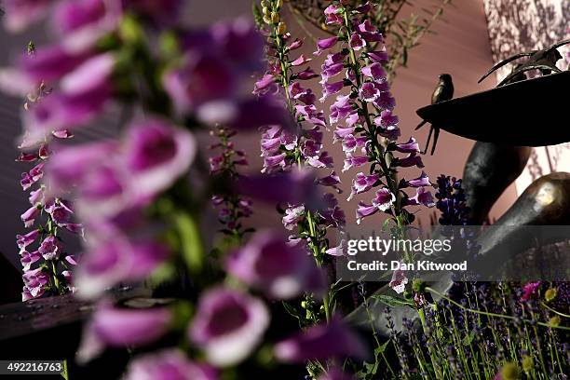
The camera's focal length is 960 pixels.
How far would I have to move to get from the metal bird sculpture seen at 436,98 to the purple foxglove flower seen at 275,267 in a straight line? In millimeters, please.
1773 millimeters

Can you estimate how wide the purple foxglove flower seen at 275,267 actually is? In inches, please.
1 inch

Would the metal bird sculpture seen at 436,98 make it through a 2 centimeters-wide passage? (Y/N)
N

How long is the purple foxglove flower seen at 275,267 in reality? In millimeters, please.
44 millimeters

